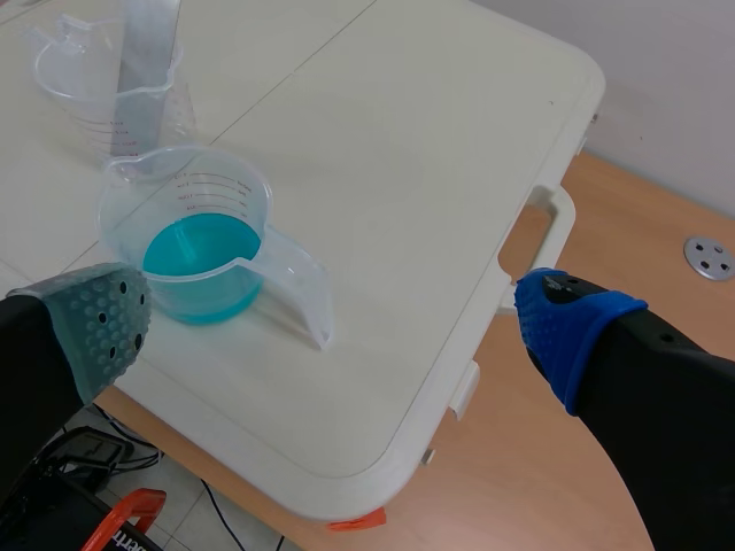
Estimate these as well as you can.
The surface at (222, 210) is 4 centimetres above the table.
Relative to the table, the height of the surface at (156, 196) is 6 centimetres.
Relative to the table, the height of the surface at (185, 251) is 2 centimetres.
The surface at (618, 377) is 23 centimetres above the table.
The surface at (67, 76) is 6 centimetres above the table.
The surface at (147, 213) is 5 centimetres above the table.
